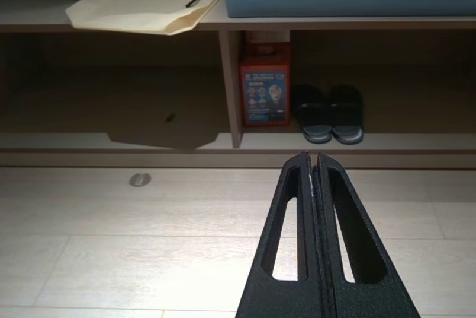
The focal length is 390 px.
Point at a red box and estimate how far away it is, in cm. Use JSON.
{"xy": [265, 63], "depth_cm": 103.4}
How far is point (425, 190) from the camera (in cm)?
104.7
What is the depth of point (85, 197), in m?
1.042
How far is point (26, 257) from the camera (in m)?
0.902
